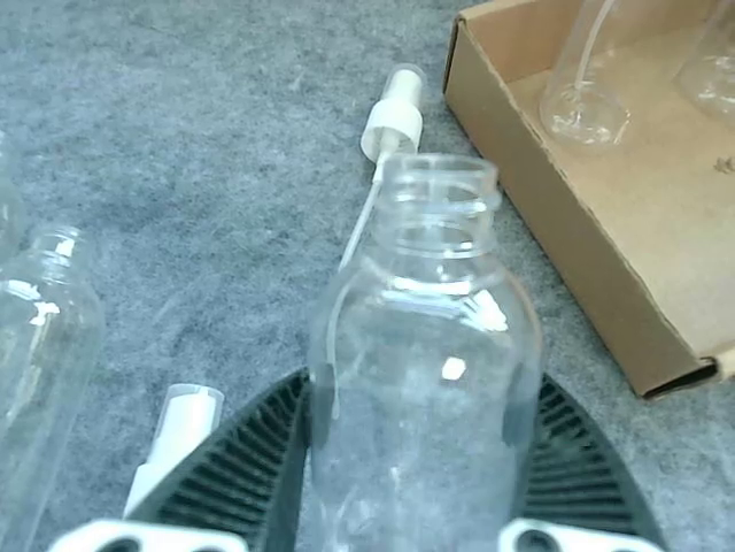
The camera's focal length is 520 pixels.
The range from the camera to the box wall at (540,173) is 17.8 centimeters.
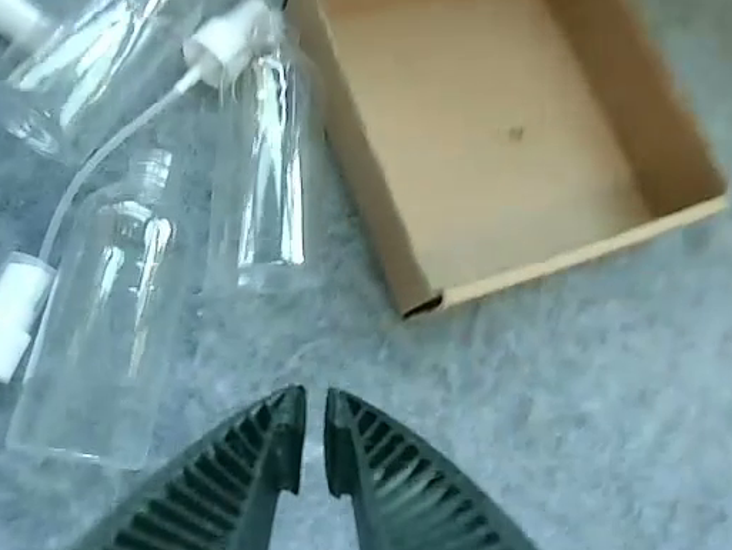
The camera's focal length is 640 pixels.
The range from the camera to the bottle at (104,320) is 23.2 centimeters.
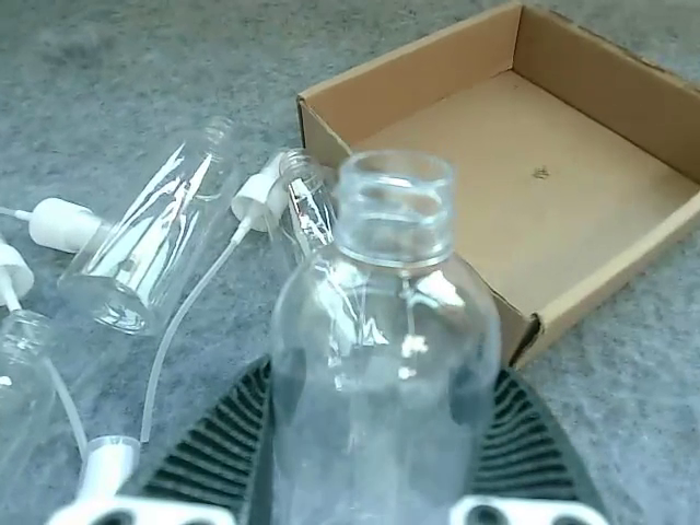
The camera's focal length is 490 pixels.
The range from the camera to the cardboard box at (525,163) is 26.1 centimeters.
